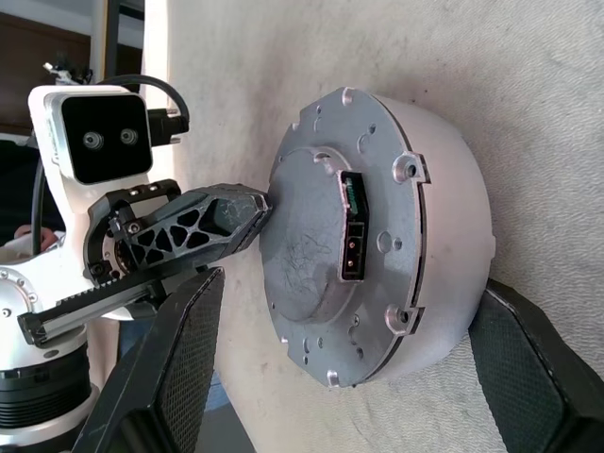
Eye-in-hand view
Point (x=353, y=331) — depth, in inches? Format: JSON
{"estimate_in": 3.7}
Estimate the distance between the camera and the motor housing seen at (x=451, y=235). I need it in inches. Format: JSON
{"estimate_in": 3.2}
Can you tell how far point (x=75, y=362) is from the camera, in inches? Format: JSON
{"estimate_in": 9.0}
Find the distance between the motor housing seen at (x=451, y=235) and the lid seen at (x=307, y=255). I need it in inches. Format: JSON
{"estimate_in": 1.7}
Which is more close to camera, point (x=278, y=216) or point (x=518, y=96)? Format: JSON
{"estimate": "point (x=518, y=96)"}
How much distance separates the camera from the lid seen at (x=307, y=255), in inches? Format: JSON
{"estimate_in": 4.4}
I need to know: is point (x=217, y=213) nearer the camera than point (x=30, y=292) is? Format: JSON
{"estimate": true}
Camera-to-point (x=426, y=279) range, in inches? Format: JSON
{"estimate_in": 3.2}
